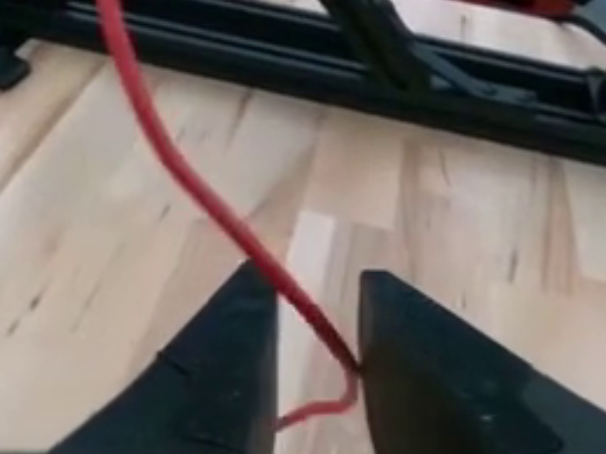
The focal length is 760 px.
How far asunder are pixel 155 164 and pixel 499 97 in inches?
7.48

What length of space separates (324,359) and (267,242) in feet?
0.212

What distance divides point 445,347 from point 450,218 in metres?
0.293

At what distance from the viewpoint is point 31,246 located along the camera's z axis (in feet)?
1.011

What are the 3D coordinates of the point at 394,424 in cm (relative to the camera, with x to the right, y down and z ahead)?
(1.0, 2.2, 8.8)

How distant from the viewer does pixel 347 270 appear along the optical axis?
0.330 meters

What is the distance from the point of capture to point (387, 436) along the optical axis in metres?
0.091

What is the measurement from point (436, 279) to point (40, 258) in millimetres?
167

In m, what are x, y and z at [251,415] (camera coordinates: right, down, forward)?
(-0.005, 0.016, 0.067)

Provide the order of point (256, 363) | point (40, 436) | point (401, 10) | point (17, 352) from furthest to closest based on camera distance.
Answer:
point (401, 10)
point (17, 352)
point (40, 436)
point (256, 363)

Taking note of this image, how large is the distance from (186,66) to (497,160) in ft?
0.592

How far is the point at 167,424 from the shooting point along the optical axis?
6.2 centimetres

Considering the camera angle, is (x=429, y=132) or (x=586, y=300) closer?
(x=586, y=300)

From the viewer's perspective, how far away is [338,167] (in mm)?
384

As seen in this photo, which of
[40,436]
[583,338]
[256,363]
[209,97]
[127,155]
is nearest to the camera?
[256,363]

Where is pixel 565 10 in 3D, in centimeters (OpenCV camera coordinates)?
(61.3, -51.1, 178.8)

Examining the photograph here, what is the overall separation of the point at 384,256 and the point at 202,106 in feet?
0.446

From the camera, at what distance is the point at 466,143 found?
420 millimetres

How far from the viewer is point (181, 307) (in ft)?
0.979

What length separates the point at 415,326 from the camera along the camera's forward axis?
0.086 m

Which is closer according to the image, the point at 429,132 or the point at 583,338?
the point at 583,338

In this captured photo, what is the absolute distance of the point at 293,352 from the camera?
0.291 m

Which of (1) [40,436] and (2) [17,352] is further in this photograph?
(2) [17,352]
